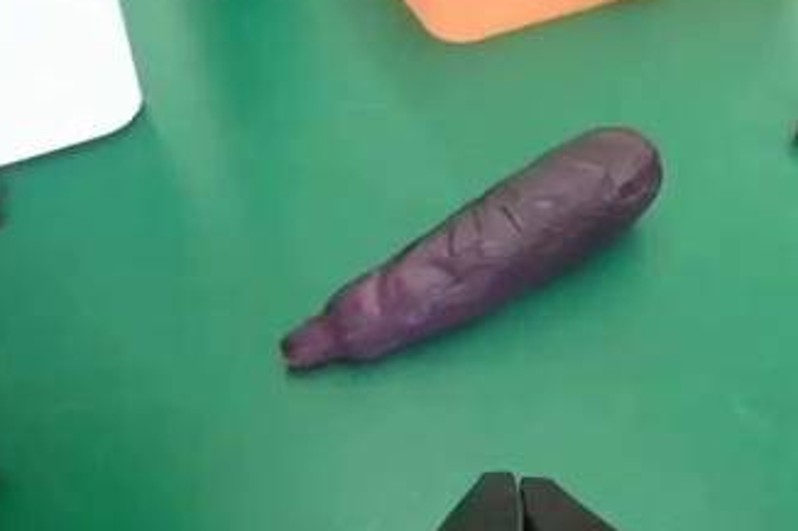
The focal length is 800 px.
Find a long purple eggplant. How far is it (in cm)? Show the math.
Location: (539, 221)
Opposite edges: (302, 368), (655, 152)
Size in the image = sqrt((655 - 302)^2 + (368 - 152)^2) = 414 px
Actual size: about 15.6 cm
Distance = focal length * actual size / size in the image = 800 * 15.6 / 414 = 30.1 cm
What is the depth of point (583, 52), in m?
0.398
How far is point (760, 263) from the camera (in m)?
0.318
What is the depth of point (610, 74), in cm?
38.8
